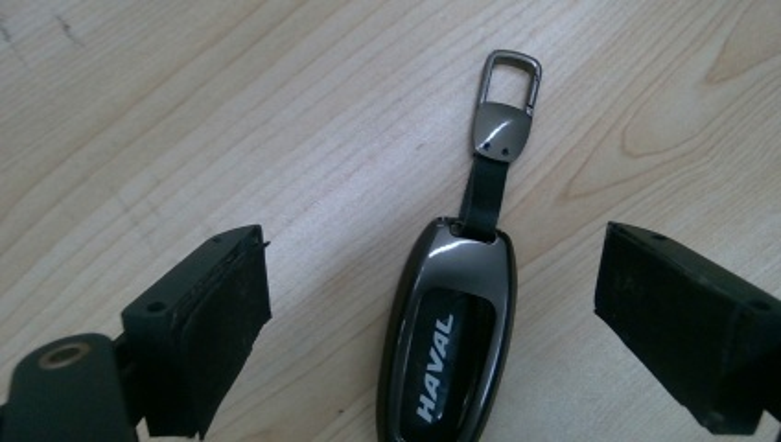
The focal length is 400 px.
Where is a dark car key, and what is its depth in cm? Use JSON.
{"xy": [454, 306], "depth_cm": 13.7}
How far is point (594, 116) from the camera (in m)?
0.151
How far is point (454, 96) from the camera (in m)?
0.151
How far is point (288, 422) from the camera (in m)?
0.148
